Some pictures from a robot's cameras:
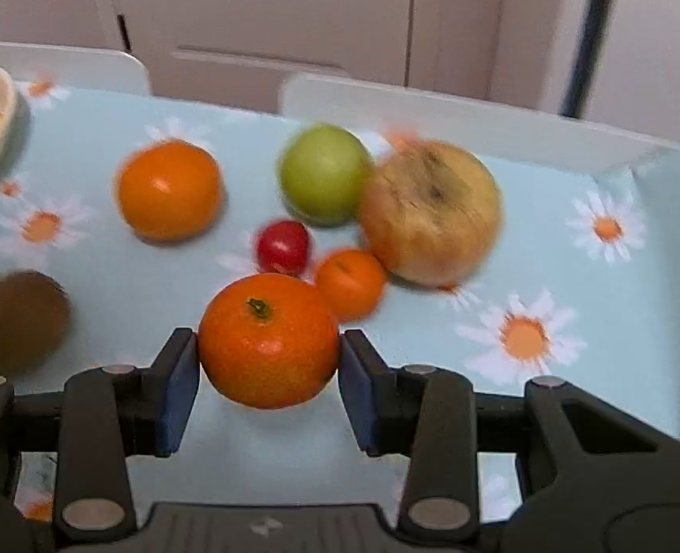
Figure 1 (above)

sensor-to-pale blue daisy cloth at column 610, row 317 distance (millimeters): 299
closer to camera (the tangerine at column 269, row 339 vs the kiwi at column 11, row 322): tangerine
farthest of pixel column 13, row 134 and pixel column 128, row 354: pixel column 13, row 134
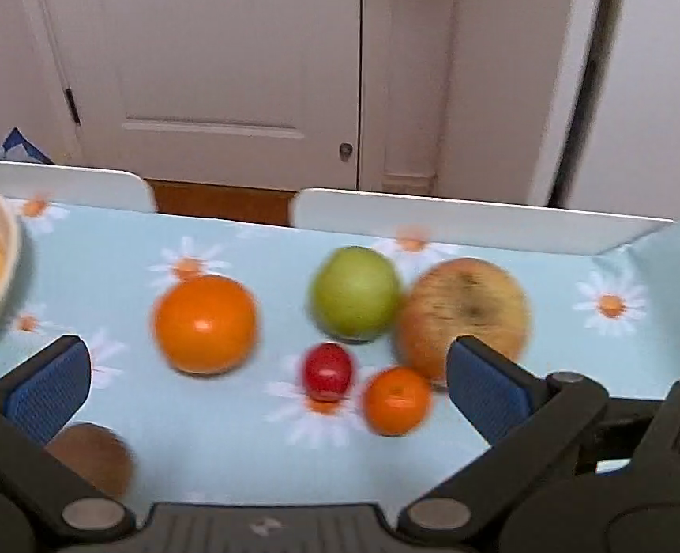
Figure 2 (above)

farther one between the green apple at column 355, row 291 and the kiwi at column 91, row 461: green apple
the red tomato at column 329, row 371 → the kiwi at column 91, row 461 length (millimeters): 133
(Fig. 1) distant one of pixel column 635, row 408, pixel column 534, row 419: pixel column 635, row 408
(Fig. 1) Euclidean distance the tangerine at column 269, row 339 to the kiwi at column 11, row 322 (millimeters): 189
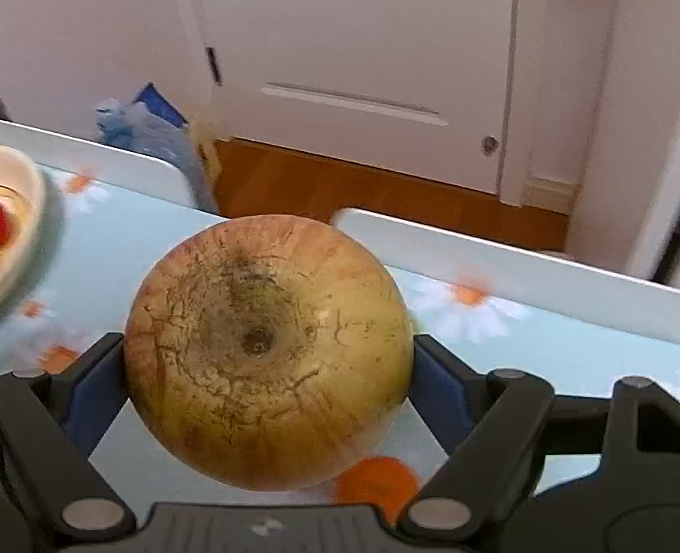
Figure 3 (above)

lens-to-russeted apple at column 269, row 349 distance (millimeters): 114
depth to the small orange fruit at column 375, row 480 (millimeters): 233
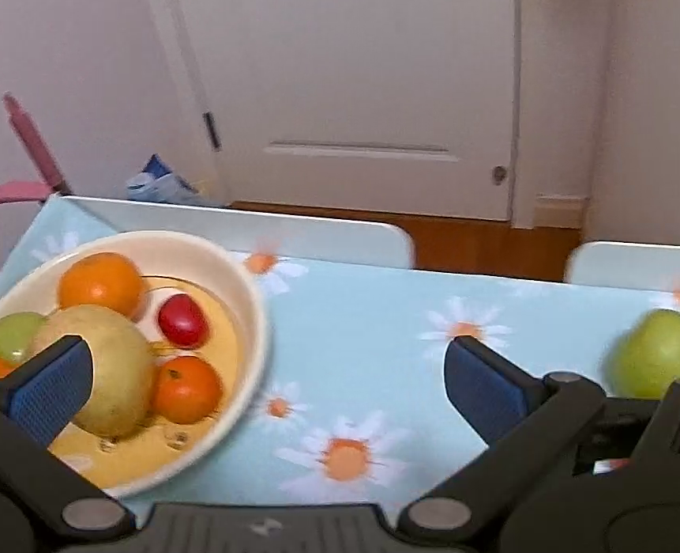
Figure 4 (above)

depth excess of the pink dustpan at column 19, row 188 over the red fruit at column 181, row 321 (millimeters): 240
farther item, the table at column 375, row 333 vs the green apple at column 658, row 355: table
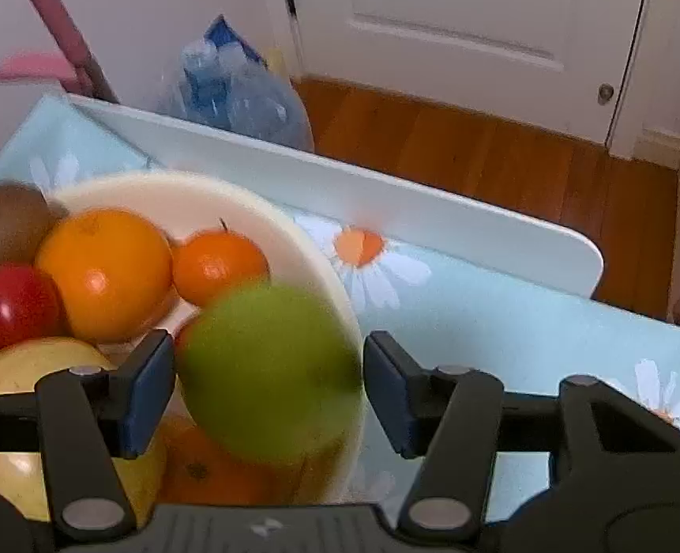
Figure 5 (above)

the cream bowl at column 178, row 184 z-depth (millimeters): 242
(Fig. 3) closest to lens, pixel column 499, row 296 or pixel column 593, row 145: pixel column 499, row 296
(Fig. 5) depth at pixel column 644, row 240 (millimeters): 1112
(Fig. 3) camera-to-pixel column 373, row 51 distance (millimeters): 1240
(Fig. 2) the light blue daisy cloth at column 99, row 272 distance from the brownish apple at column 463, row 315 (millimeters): 246
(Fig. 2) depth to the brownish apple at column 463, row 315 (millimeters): 297
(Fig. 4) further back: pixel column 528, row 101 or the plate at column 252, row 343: pixel column 528, row 101
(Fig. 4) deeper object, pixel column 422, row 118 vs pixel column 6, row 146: pixel column 422, row 118
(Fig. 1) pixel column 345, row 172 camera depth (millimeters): 307
